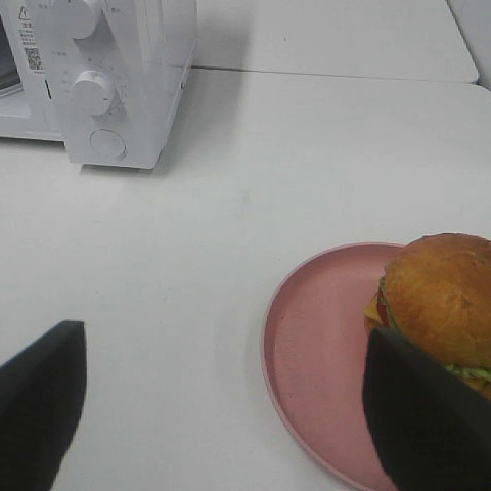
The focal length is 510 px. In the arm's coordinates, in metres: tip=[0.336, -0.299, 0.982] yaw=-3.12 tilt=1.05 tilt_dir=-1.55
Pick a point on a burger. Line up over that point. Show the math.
Burger: pixel (463, 303)
Where the gripper would land: below the image
Error right in the image: about 0.137 m
Error up in the image: about 0.097 m
Image right, in the arm's axes = (cos(yaw), sin(yaw)) = (cos(-3.12), sin(-3.12)) = (-1.000, -0.022)
Image up, in the arm's axes = (-sin(yaw), cos(yaw)) = (0.022, -1.000)
Move = error right * image right + error up * image up = 0.137 * (-1.000, -0.022) + 0.097 * (0.022, -1.000) = (-0.135, -0.100) m
Goal = tip + move = (0.336, -0.299) + (-0.135, -0.100) = (0.201, -0.399) m
Distance to move = sqrt((-0.135)^2 + (-0.100)^2) = 0.168 m
Lined up to begin with (within 0.02 m)? 0.168 >= 0.02, so no
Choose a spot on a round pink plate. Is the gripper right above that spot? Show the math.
Round pink plate: pixel (313, 339)
Where the gripper would land: below the image
Error right in the image: about 0.068 m
Error up in the image: about 0.123 m
Image right, in the arm's axes = (cos(yaw), sin(yaw)) = (cos(-3.12), sin(-3.12)) = (-1.000, -0.022)
Image up, in the arm's axes = (-sin(yaw), cos(yaw)) = (0.022, -1.000)
Move = error right * image right + error up * image up = 0.068 * (-1.000, -0.022) + 0.123 * (0.022, -1.000) = (-0.065, -0.124) m
Goal = tip + move = (0.336, -0.299) + (-0.065, -0.124) = (0.271, -0.423) m
Distance to move = sqrt((-0.065)^2 + (-0.124)^2) = 0.140 m
Lined up (within 0.02 m)? 0.140 >= 0.02, so no
